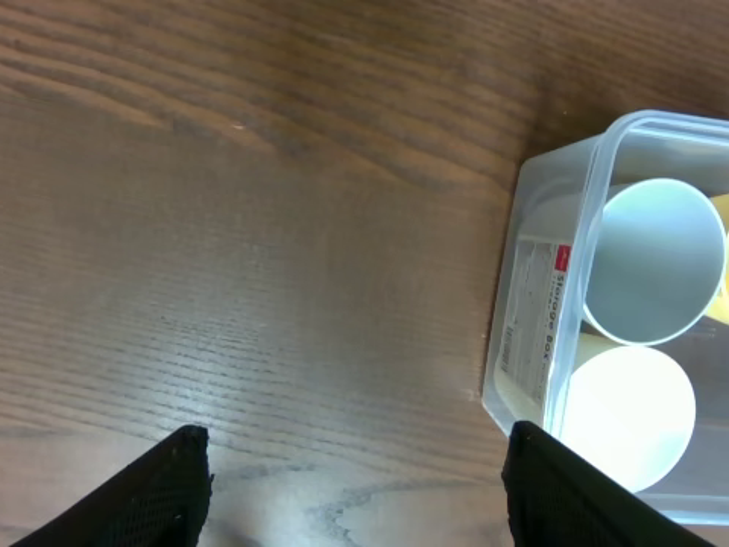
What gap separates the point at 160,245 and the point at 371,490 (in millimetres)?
200

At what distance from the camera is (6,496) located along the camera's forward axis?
10.86 inches

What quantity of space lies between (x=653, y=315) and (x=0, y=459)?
1.189 feet

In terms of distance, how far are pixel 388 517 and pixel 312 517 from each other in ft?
0.16

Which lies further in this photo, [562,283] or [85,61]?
[85,61]

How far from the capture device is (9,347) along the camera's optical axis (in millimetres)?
266

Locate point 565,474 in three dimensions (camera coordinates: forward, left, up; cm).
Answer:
(7.3, -2.9, -3.0)

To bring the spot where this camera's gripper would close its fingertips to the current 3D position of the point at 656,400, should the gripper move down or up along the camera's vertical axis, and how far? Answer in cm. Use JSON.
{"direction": "down", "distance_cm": 2.7}

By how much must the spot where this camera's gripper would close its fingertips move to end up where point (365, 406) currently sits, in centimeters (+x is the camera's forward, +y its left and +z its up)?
(21.3, -0.4, -4.9)

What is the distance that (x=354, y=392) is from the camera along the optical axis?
0.31m

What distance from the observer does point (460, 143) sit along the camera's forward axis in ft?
0.97

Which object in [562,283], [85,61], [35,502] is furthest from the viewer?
[35,502]

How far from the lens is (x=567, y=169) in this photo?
0.26 metres

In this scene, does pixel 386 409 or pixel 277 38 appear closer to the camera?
pixel 277 38

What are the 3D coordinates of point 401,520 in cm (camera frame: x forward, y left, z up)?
(32.3, -2.4, -16.2)

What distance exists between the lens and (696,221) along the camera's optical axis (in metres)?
0.24

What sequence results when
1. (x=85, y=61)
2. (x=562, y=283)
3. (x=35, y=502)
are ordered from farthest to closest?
(x=35, y=502), (x=85, y=61), (x=562, y=283)

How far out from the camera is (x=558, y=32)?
0.30 m

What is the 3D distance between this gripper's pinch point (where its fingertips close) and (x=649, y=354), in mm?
196

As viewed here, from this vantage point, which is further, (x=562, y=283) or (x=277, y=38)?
(x=277, y=38)

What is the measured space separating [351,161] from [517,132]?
103 millimetres

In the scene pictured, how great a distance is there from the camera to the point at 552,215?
0.26 metres

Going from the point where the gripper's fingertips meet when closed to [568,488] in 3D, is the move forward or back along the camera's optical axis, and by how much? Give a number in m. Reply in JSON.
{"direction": "back", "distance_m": 0.025}

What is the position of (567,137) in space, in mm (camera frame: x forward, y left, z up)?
(308, -125, 84)

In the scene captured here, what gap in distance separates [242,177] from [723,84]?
311 mm

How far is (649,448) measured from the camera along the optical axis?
0.24 m

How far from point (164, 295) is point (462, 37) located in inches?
8.98
